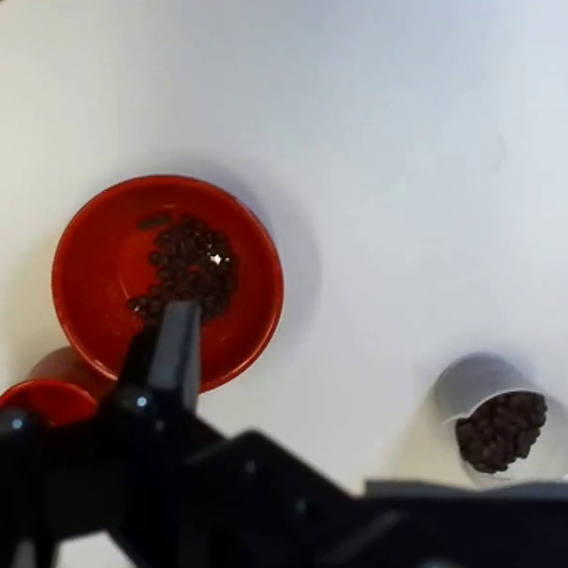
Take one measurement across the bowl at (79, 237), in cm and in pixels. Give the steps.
Actual size ≈ 16.4 cm
Edges: (52, 268), (283, 293)
Apparent size = sqrt((283 - 52)^2 + (293 - 268)^2) = 232 px
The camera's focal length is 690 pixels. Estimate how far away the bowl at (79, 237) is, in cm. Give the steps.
Depth = focal length * actual size / apparent size = 690 * 16.4 / 232 = 48.8 cm
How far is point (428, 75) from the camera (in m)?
0.51
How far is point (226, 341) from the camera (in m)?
0.54
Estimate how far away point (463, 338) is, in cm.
55.5
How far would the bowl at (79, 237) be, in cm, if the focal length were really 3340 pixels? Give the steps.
Depth = focal length * actual size / apparent size = 3340 * 16.4 / 232 = 236.1 cm
